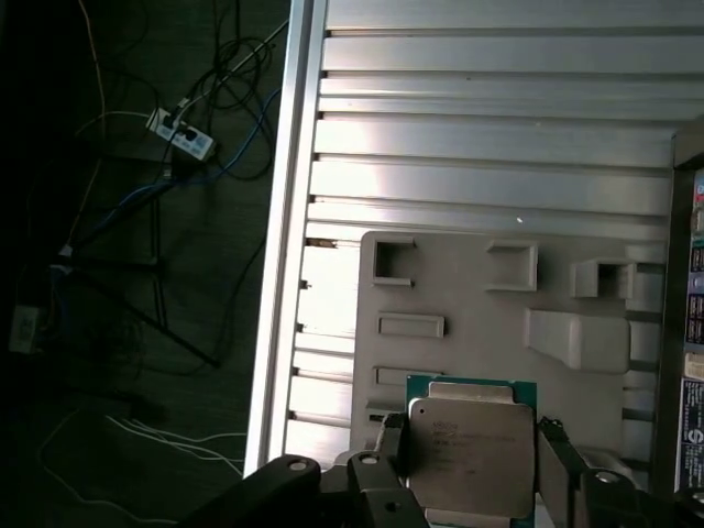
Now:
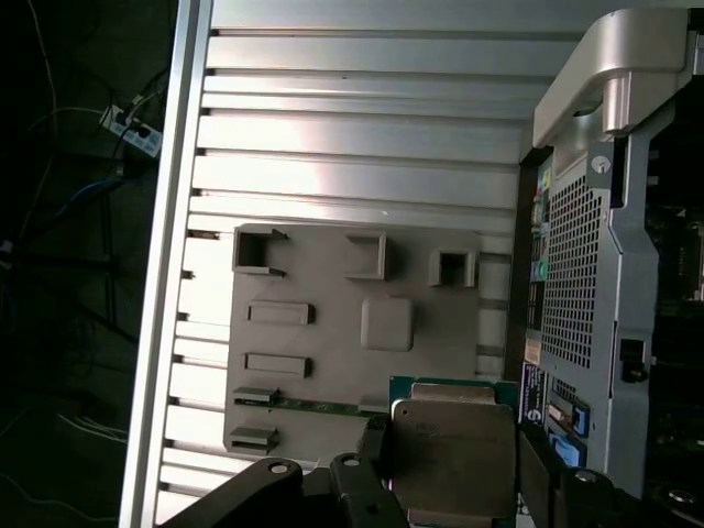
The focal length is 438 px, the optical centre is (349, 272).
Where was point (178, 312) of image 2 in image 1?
[297, 324]
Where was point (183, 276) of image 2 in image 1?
[300, 286]
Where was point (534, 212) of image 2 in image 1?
[695, 220]
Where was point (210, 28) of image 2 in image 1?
[325, 29]
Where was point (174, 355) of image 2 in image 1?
[292, 368]
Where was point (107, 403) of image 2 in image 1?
[156, 405]
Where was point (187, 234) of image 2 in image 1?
[305, 243]
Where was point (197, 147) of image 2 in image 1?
[313, 153]
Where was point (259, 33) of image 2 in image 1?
[375, 33]
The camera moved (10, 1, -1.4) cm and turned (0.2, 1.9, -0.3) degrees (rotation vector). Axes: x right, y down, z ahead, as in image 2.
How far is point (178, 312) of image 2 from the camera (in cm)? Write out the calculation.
In image 1: (297, 324)
Lens distortion: small
Corrected for the turn = (297, 324) rotated by (-0.2, -1.9, 0.3) degrees = (282, 325)
Disparity in x = 282 - 178 = 104 px
Pixels from centre = 282 - 349 = -67 px
Depth = (focal length * move right - pixels from centre * move ahead) / disparity = (438 * 10 - (-67) * (-1.4)) / 104 = (4380 - 93.8) / 104 = 4286.2 / 104 = 41.2 cm
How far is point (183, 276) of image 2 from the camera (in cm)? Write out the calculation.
In image 1: (300, 286)
Lens distortion: small
Corrected for the turn = (300, 286) rotated by (-0.2, -1.9, 0.3) degrees = (285, 287)
Disparity in x = 285 - 183 = 102 px
Pixels from centre = 285 - 349 = -64 px
Depth = (focal length * move right - pixels from centre * move ahead) / disparity = (438 * 10 - (-64) * (-1.4)) / 102 = (4380 - 89.6) / 102 = 4290.4 / 102 = 42.1 cm
